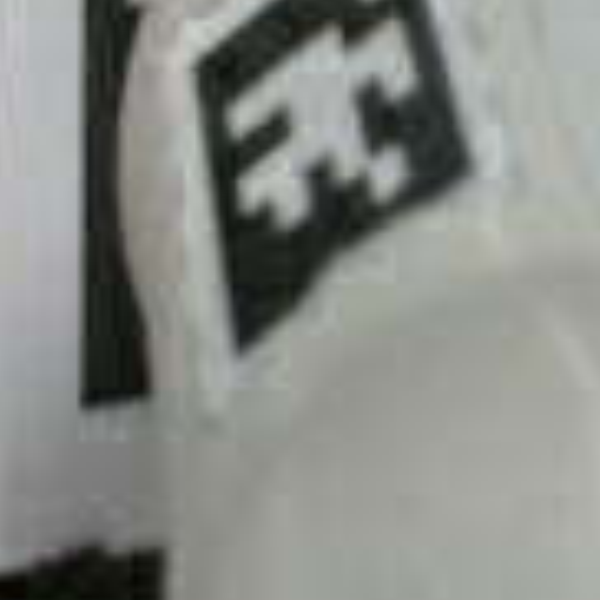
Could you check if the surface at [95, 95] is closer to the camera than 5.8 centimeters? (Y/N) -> N
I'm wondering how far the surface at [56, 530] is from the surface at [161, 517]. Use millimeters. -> roughly 12 millimeters
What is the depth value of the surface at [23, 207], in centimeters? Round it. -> roughly 13 centimeters
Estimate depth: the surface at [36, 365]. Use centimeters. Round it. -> roughly 13 centimeters
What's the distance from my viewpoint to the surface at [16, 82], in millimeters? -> roughly 141 millimeters
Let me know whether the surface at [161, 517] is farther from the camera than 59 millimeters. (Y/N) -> Y
